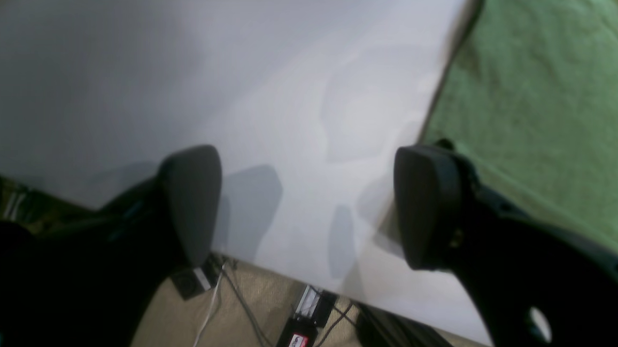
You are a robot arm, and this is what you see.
Point [295, 36] is at a depth of 0.180 meters.
From where the picture was taken, point [484, 197] is about 0.072 meters away.
Seen from the camera, point [306, 216] lies at a depth of 0.190 meters.
From the camera's viewpoint, the closer of point [523, 117] and point [308, 305] is point [523, 117].
The scene depth at point [64, 186] is 0.153 meters.
As the crow flies, point [108, 19] to point [306, 216] is 0.154 meters.
distance from point [523, 117] to point [308, 305] is roughly 0.878 meters
From the viewpoint of this photo, point [108, 19] is 0.153 meters away.
